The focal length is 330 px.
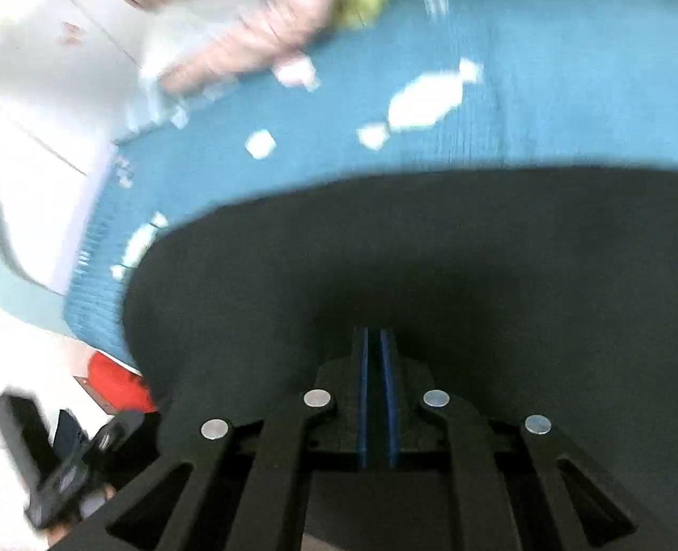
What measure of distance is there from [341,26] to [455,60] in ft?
0.743

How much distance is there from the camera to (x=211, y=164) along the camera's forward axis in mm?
450

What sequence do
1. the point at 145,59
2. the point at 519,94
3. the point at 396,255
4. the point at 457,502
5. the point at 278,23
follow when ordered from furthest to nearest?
the point at 145,59, the point at 278,23, the point at 519,94, the point at 396,255, the point at 457,502

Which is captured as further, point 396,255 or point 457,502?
point 396,255

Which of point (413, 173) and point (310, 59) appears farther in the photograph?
point (310, 59)

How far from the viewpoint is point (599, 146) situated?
19.7 centimetres

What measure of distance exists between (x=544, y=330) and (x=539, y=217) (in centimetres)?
5.8

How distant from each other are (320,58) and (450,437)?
1.699ft

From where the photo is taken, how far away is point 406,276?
0.471 ft

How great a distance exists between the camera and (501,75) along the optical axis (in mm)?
265

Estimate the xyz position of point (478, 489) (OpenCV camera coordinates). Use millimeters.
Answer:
(26, 43, 50)

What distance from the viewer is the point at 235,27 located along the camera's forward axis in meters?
0.377

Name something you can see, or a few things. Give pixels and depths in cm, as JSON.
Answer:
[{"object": "teal cloth", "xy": [527, 83], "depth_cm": 24.8}, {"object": "black garment", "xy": [474, 270], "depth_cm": 13.5}]

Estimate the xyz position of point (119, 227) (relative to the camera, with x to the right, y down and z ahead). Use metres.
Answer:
(-0.461, -0.091, 0.561)

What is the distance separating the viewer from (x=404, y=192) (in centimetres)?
16.5

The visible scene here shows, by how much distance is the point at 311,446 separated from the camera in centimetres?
6.7

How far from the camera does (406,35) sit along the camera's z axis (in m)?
0.355

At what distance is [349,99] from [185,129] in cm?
38.5
